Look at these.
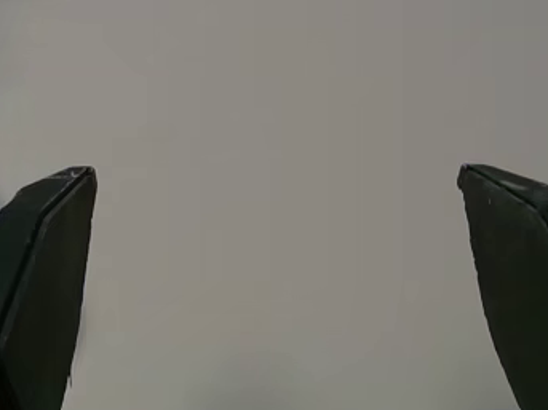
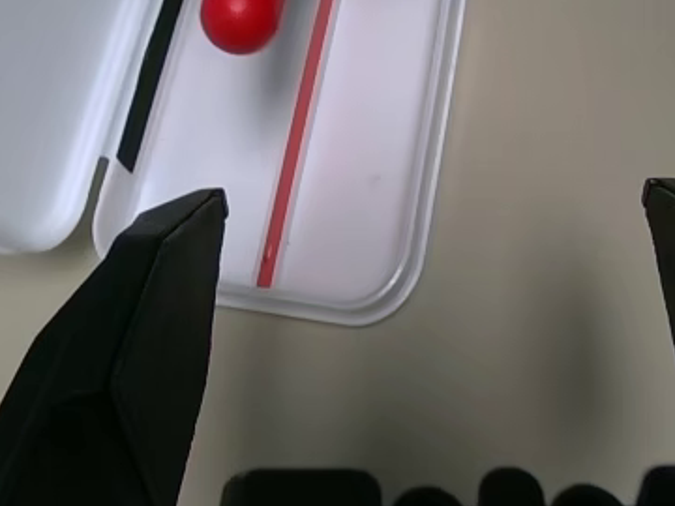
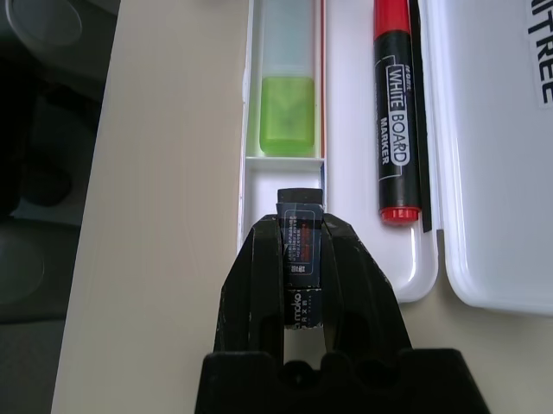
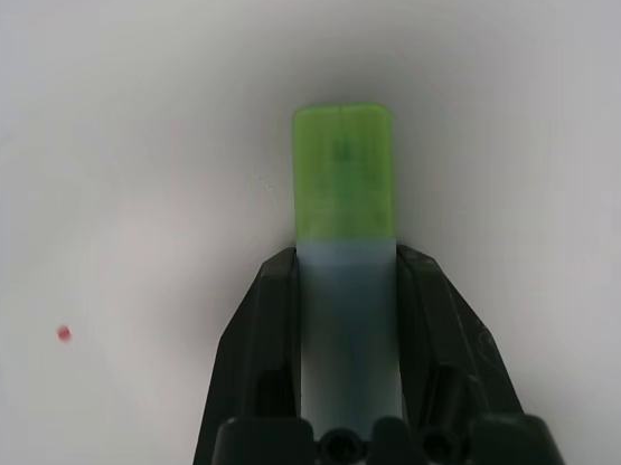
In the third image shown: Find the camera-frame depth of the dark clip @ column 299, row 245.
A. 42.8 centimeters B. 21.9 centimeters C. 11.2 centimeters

C.

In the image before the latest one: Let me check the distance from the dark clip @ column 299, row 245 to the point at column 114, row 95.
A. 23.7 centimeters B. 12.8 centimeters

B.

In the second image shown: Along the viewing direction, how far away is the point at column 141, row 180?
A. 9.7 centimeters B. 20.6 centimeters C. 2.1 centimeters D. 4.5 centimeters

B.

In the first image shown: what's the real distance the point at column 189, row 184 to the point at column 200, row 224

2.0 centimeters

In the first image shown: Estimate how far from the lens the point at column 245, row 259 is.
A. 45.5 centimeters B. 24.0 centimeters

B.

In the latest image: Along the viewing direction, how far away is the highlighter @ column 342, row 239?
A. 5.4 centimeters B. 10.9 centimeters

B.

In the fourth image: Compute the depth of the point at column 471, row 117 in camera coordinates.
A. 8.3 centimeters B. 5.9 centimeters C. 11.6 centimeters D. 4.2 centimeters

C.

